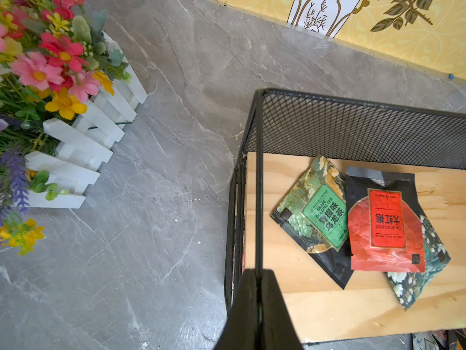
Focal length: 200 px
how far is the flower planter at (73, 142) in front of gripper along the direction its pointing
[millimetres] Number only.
165
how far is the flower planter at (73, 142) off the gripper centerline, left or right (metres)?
0.221 to the left
